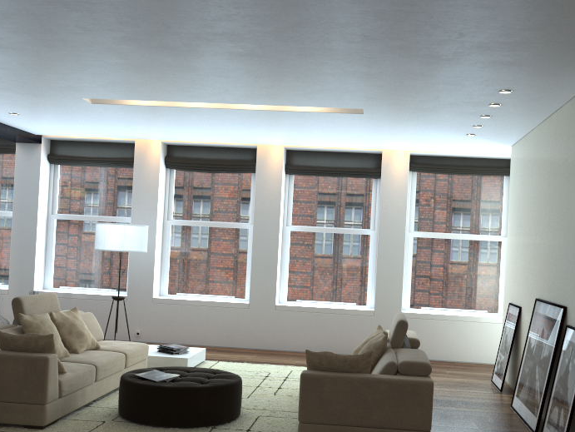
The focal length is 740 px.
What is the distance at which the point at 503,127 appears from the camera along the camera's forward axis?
824 centimetres

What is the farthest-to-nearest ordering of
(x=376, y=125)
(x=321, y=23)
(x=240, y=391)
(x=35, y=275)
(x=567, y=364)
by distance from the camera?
1. (x=35, y=275)
2. (x=376, y=125)
3. (x=240, y=391)
4. (x=567, y=364)
5. (x=321, y=23)

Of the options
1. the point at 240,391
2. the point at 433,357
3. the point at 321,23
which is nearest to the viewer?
the point at 321,23

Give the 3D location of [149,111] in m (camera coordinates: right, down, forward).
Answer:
(-1.57, -1.19, 8.56)

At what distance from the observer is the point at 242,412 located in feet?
21.7

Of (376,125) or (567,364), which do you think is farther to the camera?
(376,125)

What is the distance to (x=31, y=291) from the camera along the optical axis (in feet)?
34.8

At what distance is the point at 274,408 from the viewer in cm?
681

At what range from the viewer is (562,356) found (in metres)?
6.10

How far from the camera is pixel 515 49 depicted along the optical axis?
5.16 meters

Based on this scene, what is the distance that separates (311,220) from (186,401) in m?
5.55

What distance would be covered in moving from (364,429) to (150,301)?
20.3 feet

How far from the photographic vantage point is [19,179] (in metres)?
11.4

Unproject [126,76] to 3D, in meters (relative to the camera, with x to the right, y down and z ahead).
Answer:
(-1.46, -1.26, 6.81)

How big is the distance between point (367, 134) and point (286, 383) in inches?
128

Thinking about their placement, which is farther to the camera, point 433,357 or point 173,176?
point 173,176

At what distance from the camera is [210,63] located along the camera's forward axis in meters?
6.14

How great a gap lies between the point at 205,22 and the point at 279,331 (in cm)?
651

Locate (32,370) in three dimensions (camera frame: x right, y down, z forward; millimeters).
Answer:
(-1966, 1199, 5764)

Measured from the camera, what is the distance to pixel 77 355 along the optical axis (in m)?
7.13

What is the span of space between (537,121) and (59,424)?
5.51m

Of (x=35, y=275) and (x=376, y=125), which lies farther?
(x=35, y=275)

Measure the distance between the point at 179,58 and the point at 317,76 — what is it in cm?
116
